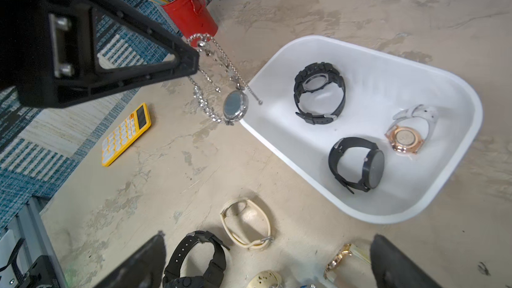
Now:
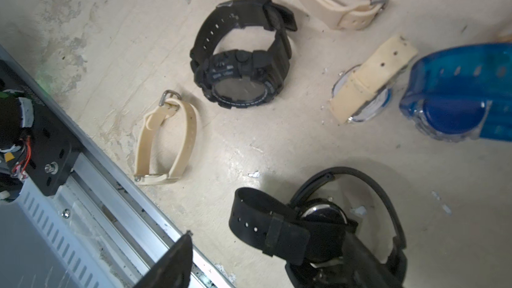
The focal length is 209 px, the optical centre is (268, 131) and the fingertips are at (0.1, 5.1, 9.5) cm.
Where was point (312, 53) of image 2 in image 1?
[240, 263]
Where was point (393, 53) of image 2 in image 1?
out of view
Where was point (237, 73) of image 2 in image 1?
out of view
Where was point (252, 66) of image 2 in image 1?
out of view
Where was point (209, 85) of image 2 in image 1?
out of view
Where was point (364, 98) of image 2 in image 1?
out of view
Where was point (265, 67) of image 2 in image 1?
out of view
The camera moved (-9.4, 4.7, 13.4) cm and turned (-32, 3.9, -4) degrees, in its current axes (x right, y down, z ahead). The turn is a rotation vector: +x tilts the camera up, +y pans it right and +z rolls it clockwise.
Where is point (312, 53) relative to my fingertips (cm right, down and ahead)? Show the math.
Same point in image 1: (240, 263)
Lens distortion: small
With the camera's turn undone = (240, 263) rotated by (32, -3.9, 4) degrees = (226, 130)
Disparity in x = 226 - 312 = -86 px
Pixels from centre = 226 - 268 = -42 px
Depth = (focal length * move right - pixels from centre * move ahead) / disparity = (209 * (-9.4) - (-42) * 13.4) / (-86) = (-1964.6 - (-562.8)) / (-86) = -1401.8 / (-86) = 16.3 cm
Right of the camera: about 3.5 cm
Down from the camera: about -5.7 cm
Offset = (right, down, depth) - fingertips = (3.5, -5.7, 16.3) - (0.1, 5.1, 9.5) = (3.4, -10.8, 6.8) cm
If I closed now, would that point be between the fingertips? no
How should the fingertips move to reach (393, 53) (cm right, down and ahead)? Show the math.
Same point in image 1: out of view, so can't triangulate
Depth: about 10.0 cm
Right of the camera: about 6.0 cm
Down from the camera: about -3.5 cm
Offset = (right, down, depth) - fingertips = (6.0, -3.5, 10.0) - (0.1, 5.1, 9.5) = (5.9, -8.6, 0.5) cm
If I closed now, would that point be between the fingertips? no
